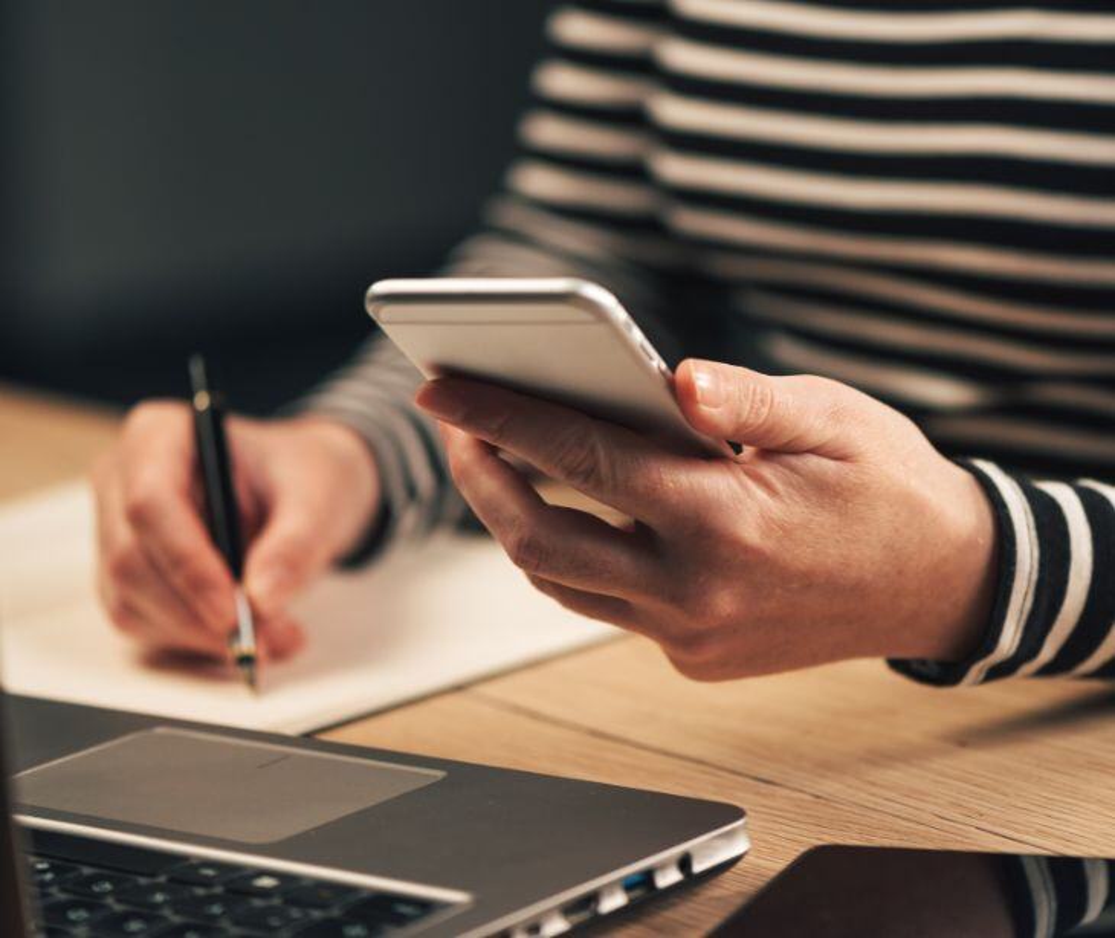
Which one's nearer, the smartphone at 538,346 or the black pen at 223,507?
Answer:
the smartphone
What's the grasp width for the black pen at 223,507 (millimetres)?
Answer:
12 mm
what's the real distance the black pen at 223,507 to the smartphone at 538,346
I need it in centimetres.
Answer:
28.1 cm
